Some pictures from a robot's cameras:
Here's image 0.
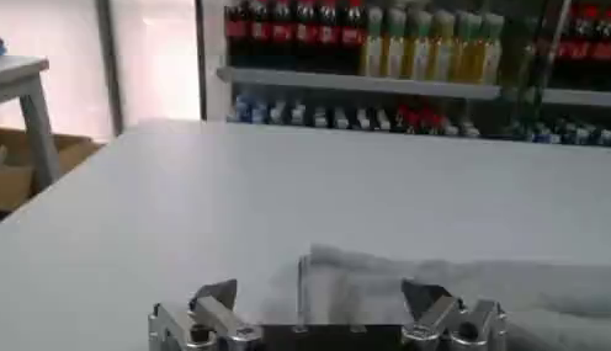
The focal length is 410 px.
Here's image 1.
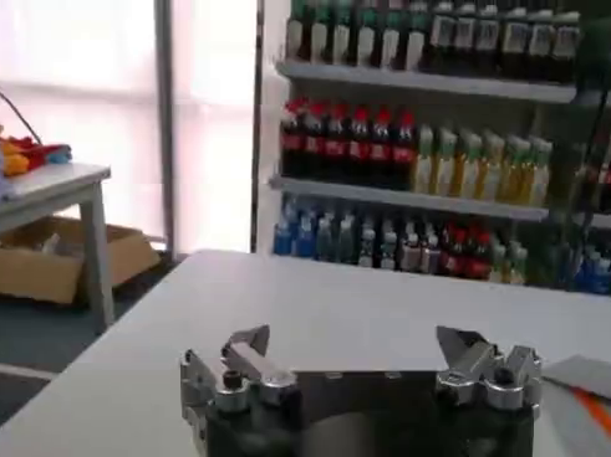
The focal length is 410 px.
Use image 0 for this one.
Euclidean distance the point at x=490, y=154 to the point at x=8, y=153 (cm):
228.2
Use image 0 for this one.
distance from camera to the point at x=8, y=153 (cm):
200.6
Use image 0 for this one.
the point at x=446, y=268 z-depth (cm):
28.5
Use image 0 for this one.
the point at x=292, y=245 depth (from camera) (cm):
30.6
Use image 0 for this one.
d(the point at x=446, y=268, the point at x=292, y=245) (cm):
11.2
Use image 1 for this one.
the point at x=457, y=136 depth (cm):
128.3
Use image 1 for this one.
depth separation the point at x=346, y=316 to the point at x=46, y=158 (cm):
60.0
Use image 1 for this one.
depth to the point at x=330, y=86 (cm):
154.5
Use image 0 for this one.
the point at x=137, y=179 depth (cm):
39.3
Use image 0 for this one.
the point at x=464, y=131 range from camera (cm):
137.0
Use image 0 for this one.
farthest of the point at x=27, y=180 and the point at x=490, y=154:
point at x=27, y=180
